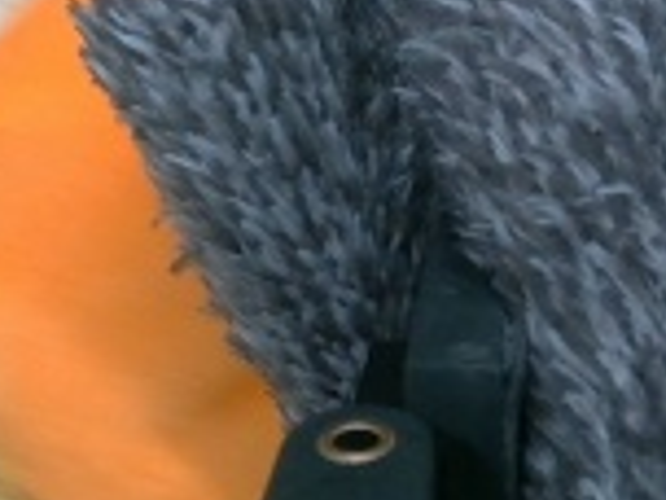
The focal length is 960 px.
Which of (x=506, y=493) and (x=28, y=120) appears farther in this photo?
(x=28, y=120)

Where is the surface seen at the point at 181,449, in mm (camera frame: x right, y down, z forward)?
(-15, 20, 102)

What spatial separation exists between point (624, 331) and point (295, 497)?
0.03 meters

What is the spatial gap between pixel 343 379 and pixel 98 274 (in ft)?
0.10

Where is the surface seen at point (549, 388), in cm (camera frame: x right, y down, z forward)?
(1.8, 1.1, 7.7)

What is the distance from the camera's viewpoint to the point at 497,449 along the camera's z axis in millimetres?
75

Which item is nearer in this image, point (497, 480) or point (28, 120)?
point (497, 480)

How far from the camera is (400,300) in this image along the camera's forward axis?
0.310 ft

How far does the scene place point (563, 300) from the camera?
7.7 cm

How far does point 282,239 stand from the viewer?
91 millimetres

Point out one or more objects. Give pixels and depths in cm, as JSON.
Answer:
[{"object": "grey fuzzy cloth", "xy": [571, 32], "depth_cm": 7.9}, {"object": "orange plush toy", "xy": [89, 274], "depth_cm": 10.6}]

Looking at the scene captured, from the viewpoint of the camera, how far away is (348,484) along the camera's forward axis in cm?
6.6

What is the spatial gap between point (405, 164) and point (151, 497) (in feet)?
0.14

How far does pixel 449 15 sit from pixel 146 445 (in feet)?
0.17

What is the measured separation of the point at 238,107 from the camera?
8.9 cm

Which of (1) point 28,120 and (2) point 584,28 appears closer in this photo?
(2) point 584,28

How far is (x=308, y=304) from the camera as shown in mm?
93

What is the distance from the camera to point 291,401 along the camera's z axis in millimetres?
95
